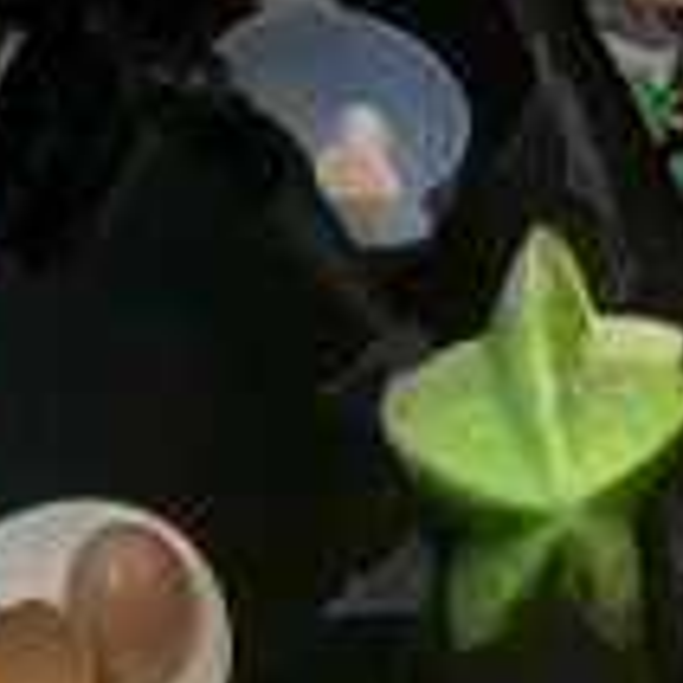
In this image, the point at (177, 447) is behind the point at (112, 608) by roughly 8 centimeters.
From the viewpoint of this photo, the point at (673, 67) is 98 centimeters away.
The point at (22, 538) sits 37 centimeters from the camera.
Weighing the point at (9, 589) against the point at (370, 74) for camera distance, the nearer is the point at (9, 589).
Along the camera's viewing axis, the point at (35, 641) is 31 centimeters out.
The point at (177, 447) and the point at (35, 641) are 11 centimeters apart.
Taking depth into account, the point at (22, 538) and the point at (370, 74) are 24 centimeters apart.
